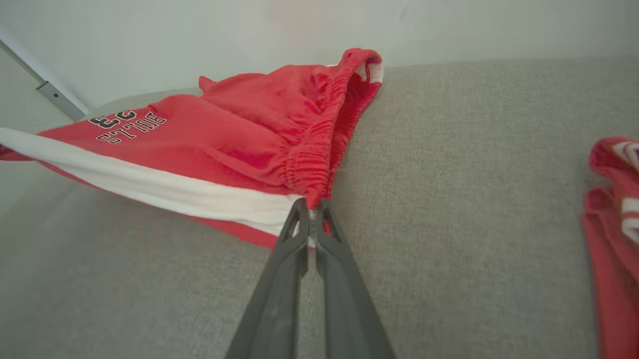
The surface at (445, 186) or the surface at (123, 131): which one is farther away from the camera? Reply in plain English.
=> Of the surface at (445, 186) and the surface at (123, 131), the one farther from the camera is the surface at (123, 131).
Which is nearest the camera out of the surface at (256, 31) and the surface at (212, 284)? Reply in plain English.
=> Of the surface at (256, 31) and the surface at (212, 284), the lower depth value goes to the surface at (212, 284).
Which of the surface at (200, 289) and the surface at (535, 269) is at the front, depth-wise? Reply in plain English.
=> Between the surface at (200, 289) and the surface at (535, 269), the lens is nearest to the surface at (535, 269).
please estimate depth for the surface at (375, 176)
Give it in m. A rough figure will do. Reply in plain English.
=> The range from the camera to the surface at (375, 176) is 0.16 m.
Using depth, how far is the surface at (123, 131) from the surface at (256, 31), in m? A rough figure will do. Reply in plain English.
=> The estimated distance from the surface at (256, 31) to the surface at (123, 131) is 0.32 m.
How far from the surface at (445, 186) is the surface at (212, 284), in m? A rough figure will do. Reply in plain English.
=> Between the surface at (212, 284) and the surface at (445, 186), the distance is 0.15 m.
